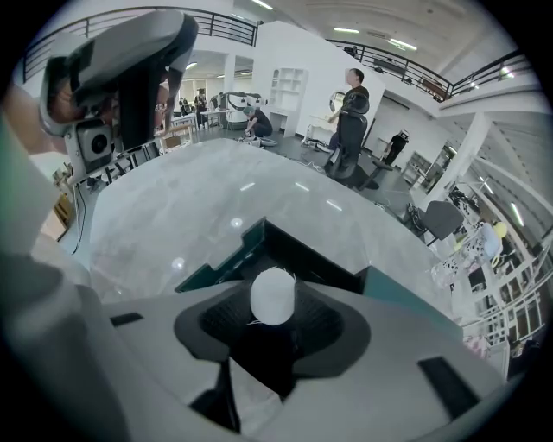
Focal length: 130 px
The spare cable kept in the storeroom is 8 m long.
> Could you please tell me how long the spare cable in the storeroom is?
The spare cable in the storeroom is 8 m long.
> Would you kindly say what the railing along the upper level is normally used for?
It is normally used to keep people from falling off the edge.
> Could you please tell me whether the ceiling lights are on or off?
The ceiling lights are on.
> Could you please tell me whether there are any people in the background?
Yes, there are.
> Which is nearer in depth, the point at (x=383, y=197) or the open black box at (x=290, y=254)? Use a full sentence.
The point at (x=383, y=197) and the open black box at (x=290, y=254) differ in depth, and the closer of them is the open black box at (x=290, y=254).
